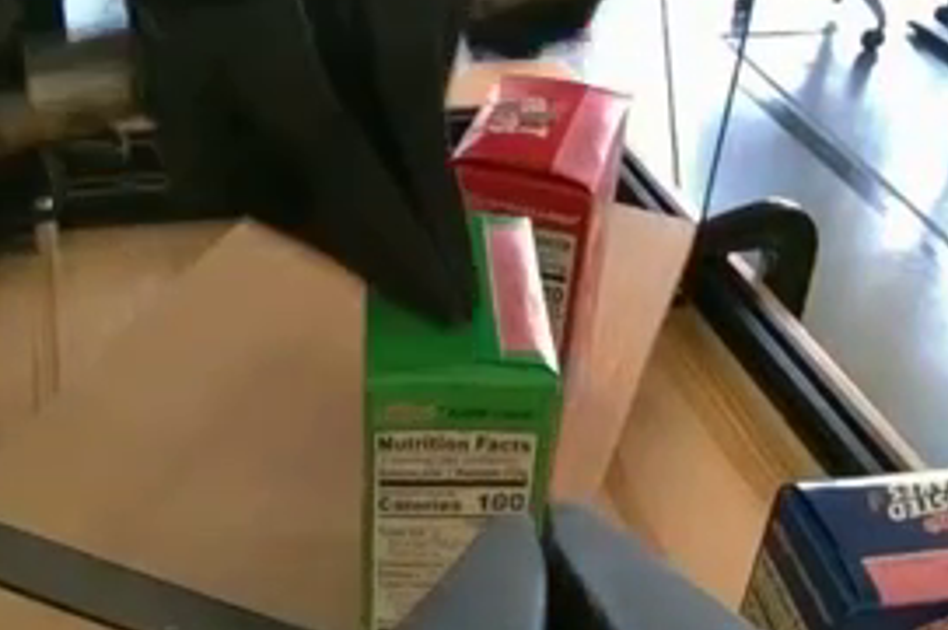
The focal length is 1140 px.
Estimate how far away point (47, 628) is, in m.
0.33
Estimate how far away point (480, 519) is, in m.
0.24
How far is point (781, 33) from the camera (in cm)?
331.9
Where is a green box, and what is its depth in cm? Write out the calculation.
Location: (460, 383)
Opposite edges: (365, 428), (554, 428)
Apparent size = 554 - 365 = 189 px
Real size ≈ 3.7 cm
Distance = focal length × real size / apparent size = 1140 × 3.7 / 189 = 22.3 cm
